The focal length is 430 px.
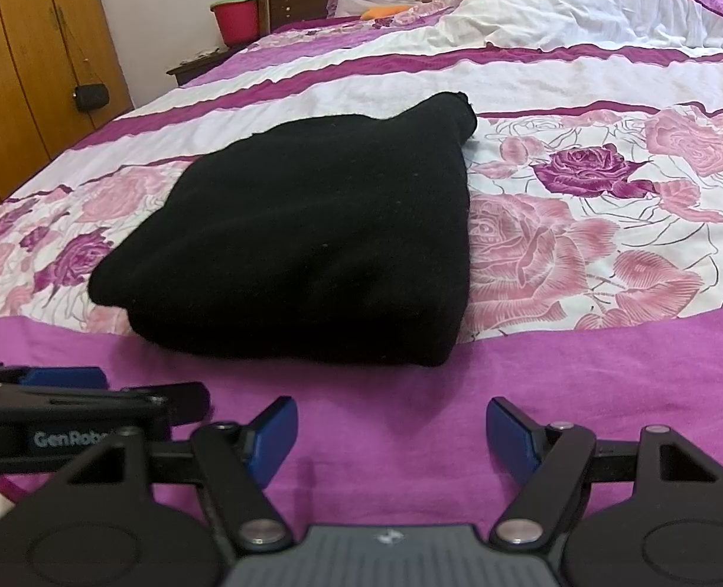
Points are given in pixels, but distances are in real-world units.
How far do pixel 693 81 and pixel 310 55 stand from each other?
3.019 ft

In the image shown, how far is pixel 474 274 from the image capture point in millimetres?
219

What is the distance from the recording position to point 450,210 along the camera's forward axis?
179mm

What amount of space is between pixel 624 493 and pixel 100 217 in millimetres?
477

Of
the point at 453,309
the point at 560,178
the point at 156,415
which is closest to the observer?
the point at 156,415

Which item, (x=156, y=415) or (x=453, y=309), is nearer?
(x=156, y=415)

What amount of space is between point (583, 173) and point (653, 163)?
63 mm

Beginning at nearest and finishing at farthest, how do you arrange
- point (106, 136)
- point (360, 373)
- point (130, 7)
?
point (360, 373), point (106, 136), point (130, 7)

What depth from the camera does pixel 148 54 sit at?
222.7cm

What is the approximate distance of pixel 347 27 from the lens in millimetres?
1407

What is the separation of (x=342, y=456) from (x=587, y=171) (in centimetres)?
24.7

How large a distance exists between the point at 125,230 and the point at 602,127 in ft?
1.42

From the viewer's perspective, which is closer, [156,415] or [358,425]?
[156,415]

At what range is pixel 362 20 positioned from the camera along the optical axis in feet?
4.80

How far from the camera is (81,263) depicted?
1.065 feet

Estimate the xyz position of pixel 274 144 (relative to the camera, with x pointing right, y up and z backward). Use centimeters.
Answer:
(-6.1, 10.4, -29.1)

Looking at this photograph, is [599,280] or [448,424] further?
[599,280]

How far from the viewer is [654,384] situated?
5.53 inches

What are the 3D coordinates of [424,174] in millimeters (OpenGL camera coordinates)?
(28, 54, -193)

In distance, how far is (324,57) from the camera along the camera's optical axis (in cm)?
84.9

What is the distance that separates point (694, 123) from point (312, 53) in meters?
1.03

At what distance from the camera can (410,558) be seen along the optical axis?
48 mm

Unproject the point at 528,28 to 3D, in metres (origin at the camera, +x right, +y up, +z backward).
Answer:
(0.297, 0.487, -0.653)
